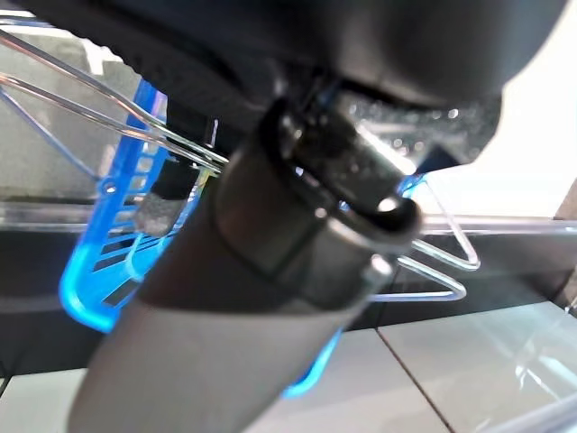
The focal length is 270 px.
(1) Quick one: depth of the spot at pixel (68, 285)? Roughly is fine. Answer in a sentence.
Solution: The spot at pixel (68, 285) has a depth from the camera of 22 centimetres.
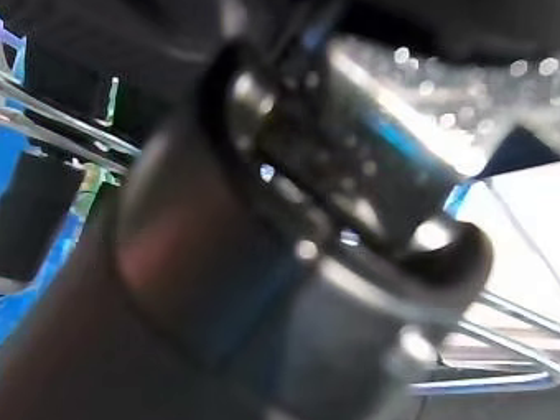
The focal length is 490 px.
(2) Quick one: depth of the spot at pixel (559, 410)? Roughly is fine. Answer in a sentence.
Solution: The spot at pixel (559, 410) has a depth from the camera of 69 centimetres.
